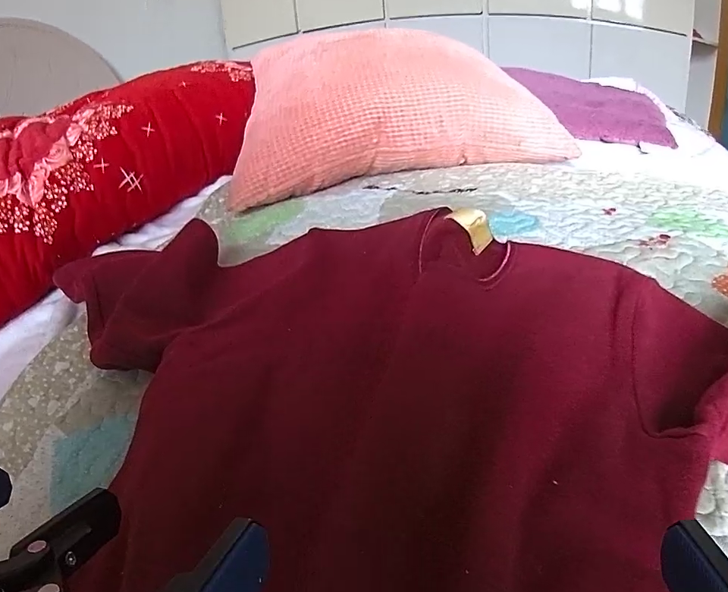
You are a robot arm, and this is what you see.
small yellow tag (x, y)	x=472, y=227
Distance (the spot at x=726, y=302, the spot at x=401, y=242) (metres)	0.246
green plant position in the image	No green plant in this image
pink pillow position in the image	x=386, y=118
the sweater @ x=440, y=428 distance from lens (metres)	0.206
